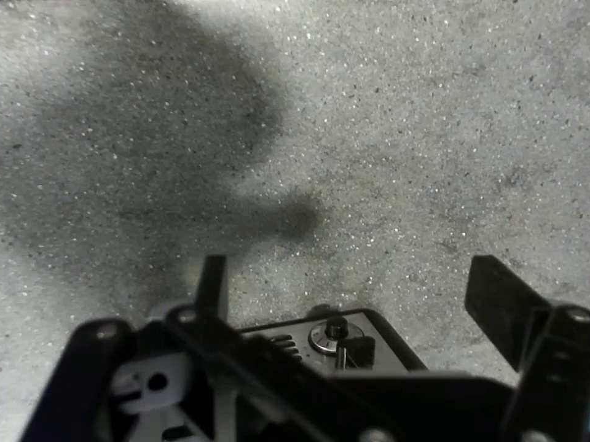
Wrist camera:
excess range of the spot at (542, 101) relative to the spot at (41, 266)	8.2cm.
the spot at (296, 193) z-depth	40.6cm.
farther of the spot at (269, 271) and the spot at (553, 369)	The spot at (269, 271).
